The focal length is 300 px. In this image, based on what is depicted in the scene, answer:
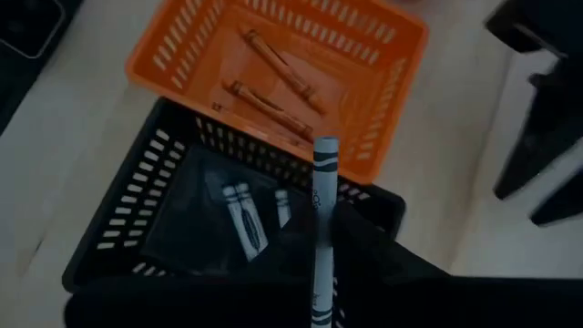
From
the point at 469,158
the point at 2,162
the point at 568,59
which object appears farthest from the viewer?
the point at 469,158

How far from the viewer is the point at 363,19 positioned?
0.649 ft

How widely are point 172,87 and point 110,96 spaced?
0.052 meters

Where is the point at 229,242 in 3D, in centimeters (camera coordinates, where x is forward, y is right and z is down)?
(20.1, -4.4, 5.3)

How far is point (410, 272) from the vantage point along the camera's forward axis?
5.8cm

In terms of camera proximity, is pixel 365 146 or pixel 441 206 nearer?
pixel 365 146

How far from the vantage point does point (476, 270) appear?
22.8cm

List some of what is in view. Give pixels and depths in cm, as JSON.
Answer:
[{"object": "grey-white crayon", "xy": [321, 210], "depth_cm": 9.9}, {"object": "black tray", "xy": [118, 228], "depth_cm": 16.3}]

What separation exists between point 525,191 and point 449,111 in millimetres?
91

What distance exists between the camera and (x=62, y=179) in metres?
0.195

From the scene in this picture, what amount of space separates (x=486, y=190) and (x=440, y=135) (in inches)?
2.31

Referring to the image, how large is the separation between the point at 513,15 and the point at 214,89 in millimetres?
181

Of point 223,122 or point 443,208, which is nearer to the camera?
point 223,122

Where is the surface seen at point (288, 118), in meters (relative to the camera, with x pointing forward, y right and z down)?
(0.214, -0.004, -0.033)

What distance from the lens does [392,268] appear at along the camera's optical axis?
6.1cm

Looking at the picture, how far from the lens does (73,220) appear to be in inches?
7.61

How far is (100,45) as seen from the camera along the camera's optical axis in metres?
0.209

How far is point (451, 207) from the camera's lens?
0.231m
